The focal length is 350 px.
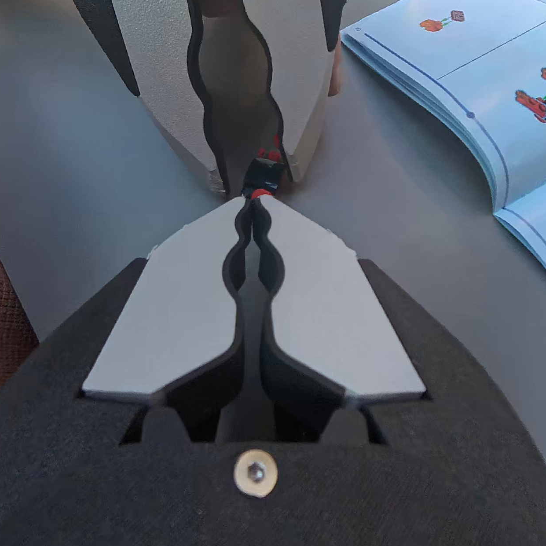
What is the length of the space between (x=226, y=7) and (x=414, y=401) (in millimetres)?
172

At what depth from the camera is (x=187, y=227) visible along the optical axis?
0.105 m

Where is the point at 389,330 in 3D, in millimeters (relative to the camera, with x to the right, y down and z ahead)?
(24, 11, 79)

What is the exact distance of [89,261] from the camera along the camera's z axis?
6.38 inches

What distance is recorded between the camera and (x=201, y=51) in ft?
0.604

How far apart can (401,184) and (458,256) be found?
0.134 feet

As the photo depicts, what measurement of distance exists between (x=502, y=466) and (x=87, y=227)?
0.171 metres

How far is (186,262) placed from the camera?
0.093 meters

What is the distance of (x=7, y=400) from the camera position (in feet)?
0.205

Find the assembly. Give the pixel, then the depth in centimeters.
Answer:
[264,171], 15.8 centimeters

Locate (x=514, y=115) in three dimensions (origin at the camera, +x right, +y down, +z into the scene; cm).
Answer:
(10.3, -6.9, 15.0)

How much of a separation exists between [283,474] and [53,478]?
32mm

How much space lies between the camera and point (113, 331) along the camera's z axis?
7.5 centimetres

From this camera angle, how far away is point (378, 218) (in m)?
0.165

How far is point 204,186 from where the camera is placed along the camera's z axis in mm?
169
